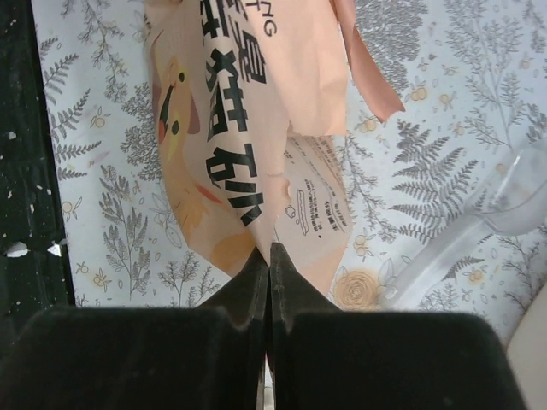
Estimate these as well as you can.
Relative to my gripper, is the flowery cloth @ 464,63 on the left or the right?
right
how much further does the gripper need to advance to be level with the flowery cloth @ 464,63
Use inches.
9.1 inches
